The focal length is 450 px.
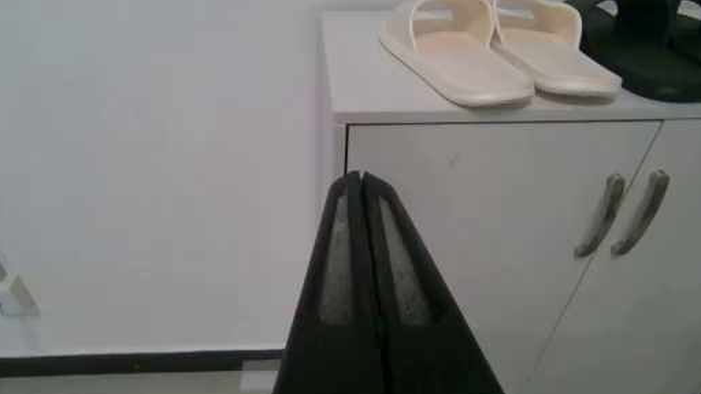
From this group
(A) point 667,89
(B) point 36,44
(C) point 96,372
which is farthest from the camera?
(C) point 96,372

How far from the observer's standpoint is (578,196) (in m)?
0.35

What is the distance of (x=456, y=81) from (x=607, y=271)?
0.784 feet

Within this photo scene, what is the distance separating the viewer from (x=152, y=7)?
46.0 centimetres

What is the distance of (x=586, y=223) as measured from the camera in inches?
14.43

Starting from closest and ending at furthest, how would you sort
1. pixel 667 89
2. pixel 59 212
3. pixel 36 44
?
pixel 667 89
pixel 36 44
pixel 59 212

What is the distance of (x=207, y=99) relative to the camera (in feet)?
1.71

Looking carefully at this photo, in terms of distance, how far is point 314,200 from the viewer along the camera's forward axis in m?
0.61

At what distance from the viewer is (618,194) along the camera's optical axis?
34.4 cm

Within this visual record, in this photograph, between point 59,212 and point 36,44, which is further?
point 59,212

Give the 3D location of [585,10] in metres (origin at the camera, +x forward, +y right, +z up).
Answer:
(0.397, 0.200, 0.160)

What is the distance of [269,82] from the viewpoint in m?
0.52

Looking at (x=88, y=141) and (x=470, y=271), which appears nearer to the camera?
(x=470, y=271)

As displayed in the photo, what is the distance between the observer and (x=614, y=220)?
36.7 cm

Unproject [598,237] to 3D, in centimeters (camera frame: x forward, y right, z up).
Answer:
(36.6, 19.6, -3.2)

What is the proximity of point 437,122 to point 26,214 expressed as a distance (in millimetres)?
576

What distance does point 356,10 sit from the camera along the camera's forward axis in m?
0.49

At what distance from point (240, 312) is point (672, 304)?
58.3cm

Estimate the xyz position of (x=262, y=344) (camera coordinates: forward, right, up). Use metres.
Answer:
(0.791, -0.161, -0.265)

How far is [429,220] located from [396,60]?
5.01 inches

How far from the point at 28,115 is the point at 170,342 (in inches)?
17.40

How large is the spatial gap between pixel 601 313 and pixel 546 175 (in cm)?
20.0
